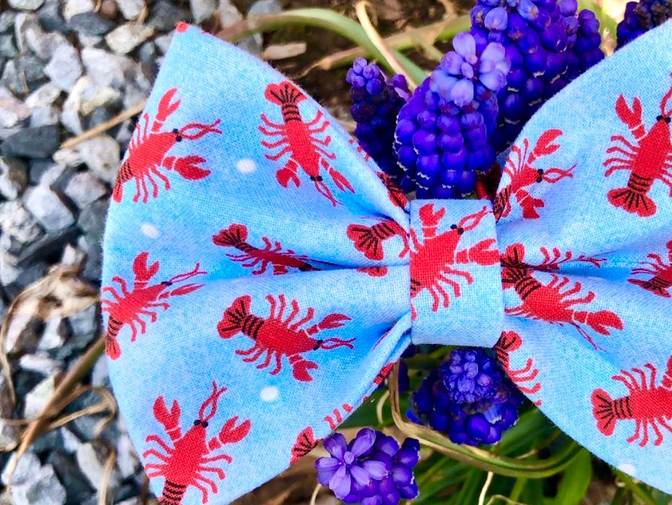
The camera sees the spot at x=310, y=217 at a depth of 0.251 m.
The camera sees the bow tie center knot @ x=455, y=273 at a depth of 0.239 m.
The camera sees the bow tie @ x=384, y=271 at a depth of 0.244 m.
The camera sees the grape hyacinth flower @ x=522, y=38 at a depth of 0.252 m.
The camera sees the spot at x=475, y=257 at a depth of 0.238 m.
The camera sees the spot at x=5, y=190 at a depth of 0.380 m.
